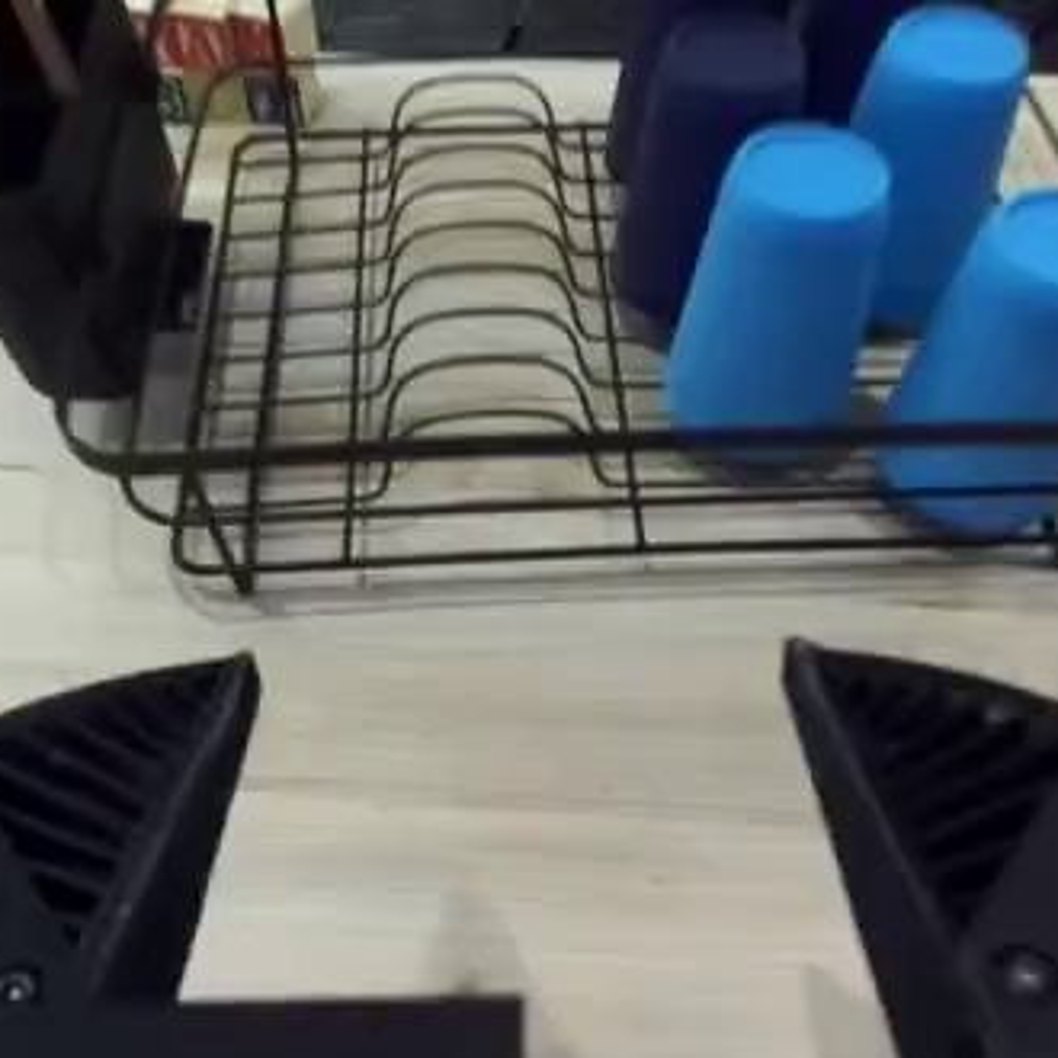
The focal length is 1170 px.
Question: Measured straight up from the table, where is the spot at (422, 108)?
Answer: ~0.0 cm

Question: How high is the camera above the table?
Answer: ~36.6 cm

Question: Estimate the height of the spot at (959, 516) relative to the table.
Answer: ~2.1 cm

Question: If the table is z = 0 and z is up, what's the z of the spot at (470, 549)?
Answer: ~0.0 cm

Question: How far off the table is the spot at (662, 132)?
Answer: ~10.1 cm

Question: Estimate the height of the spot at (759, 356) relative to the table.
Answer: ~7.0 cm

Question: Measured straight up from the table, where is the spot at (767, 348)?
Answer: ~7.4 cm

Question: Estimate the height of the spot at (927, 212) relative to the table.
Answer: ~7.3 cm

